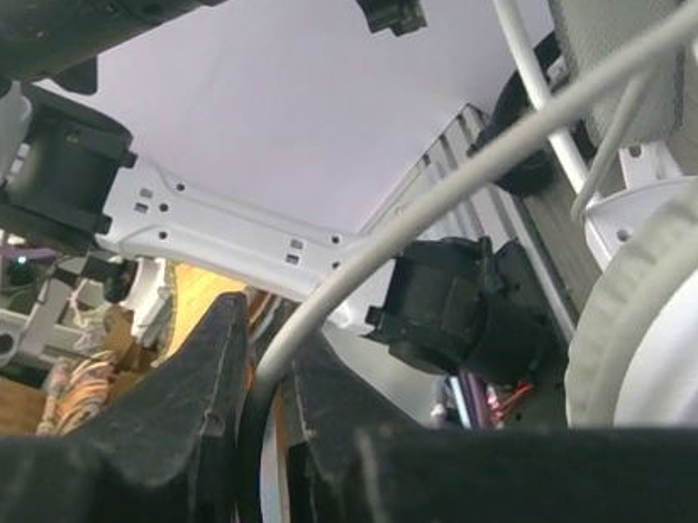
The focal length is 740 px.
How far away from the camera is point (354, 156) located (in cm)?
83.4

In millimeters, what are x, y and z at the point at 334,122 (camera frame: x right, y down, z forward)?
(-17, -152, 798)

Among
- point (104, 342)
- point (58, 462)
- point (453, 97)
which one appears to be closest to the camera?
point (58, 462)

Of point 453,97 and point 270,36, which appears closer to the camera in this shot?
point 270,36

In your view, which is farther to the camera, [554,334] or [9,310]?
[9,310]

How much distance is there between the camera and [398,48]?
0.743 meters

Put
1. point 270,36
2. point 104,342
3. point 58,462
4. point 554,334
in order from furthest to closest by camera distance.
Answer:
1. point 104,342
2. point 270,36
3. point 554,334
4. point 58,462

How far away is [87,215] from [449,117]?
464mm

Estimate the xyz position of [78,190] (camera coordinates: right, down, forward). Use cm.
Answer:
(-17.8, -4.7, 46.5)

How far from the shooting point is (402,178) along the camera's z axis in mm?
862

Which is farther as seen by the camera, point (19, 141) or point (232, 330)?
point (19, 141)

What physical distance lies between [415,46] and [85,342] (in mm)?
3279

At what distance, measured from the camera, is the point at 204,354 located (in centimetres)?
10.9

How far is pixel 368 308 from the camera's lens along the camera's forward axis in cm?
49.7

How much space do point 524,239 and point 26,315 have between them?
1.935ft

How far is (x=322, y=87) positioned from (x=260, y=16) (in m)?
0.104

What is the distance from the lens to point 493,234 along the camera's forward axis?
0.679m

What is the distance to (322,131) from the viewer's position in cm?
80.3

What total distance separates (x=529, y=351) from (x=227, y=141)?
0.409 m

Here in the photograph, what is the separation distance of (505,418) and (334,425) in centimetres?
51.2

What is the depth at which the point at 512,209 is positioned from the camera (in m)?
0.667

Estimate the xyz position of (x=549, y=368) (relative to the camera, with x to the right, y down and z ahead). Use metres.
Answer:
(0.144, 0.077, 0.552)

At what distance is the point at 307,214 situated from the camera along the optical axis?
883 mm
